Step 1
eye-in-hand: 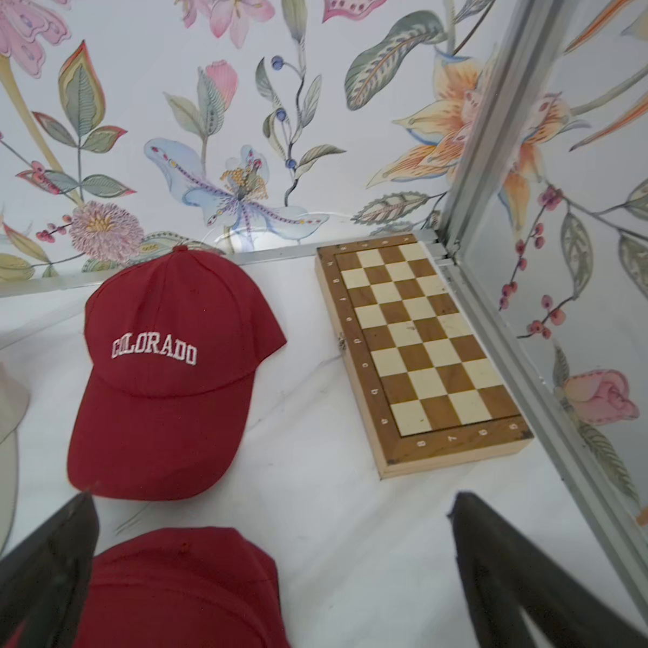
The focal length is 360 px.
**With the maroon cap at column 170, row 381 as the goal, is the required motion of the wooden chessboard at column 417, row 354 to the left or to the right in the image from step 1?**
left

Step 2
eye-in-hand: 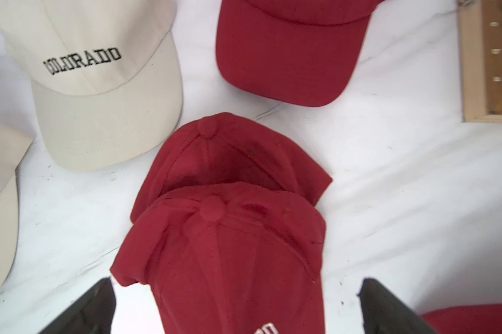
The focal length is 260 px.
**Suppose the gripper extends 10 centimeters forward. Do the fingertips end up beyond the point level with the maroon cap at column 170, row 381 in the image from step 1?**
Nope.

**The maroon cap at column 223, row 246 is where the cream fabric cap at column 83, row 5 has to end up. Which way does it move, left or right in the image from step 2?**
right

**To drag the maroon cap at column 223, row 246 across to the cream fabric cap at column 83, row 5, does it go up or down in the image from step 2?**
up

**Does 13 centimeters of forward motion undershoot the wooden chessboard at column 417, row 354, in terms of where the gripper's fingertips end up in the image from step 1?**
Yep.

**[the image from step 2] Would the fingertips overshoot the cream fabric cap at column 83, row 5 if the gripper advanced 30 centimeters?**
Yep.

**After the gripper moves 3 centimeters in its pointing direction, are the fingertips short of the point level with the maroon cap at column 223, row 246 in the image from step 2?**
Yep.

